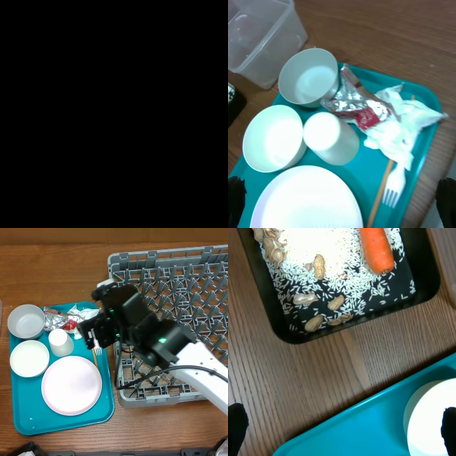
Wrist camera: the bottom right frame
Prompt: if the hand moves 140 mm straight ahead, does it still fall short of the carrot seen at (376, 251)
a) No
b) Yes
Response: b

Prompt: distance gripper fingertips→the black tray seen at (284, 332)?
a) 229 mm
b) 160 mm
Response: b

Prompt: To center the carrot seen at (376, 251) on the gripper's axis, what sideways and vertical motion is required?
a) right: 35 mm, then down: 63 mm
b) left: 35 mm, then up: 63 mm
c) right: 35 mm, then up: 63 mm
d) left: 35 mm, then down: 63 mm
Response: c

